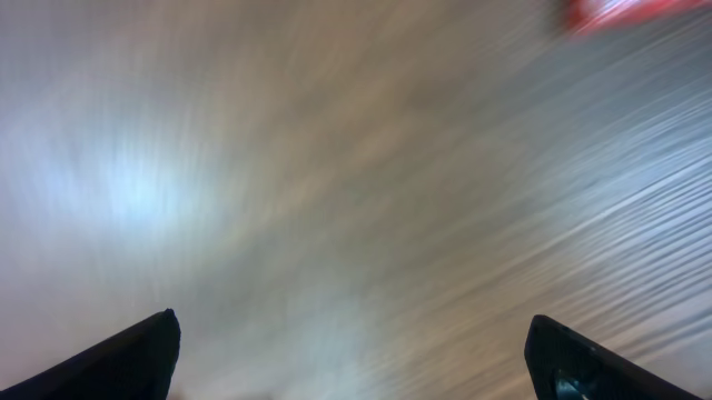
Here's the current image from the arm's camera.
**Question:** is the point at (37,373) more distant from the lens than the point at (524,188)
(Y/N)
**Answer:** Y

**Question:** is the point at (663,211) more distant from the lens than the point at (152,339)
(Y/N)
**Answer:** Y

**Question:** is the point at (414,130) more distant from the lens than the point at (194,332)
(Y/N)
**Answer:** N

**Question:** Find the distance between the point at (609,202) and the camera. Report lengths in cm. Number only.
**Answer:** 24.9

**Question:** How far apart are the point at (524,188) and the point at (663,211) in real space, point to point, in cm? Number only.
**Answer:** 10.4

